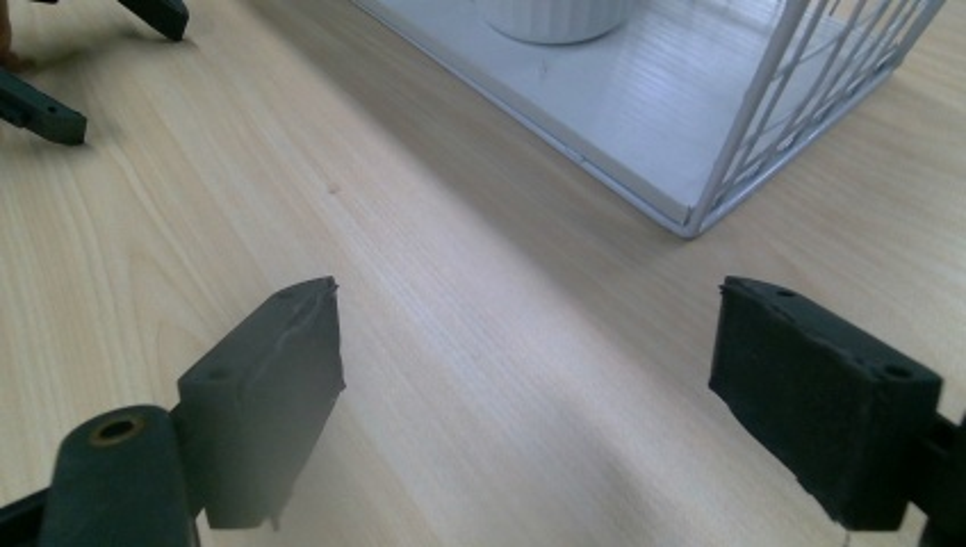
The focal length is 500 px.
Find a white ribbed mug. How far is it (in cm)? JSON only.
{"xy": [582, 26], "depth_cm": 22.4}
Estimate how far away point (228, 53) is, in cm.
28.0
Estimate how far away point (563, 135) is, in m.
0.208
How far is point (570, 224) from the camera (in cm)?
19.5
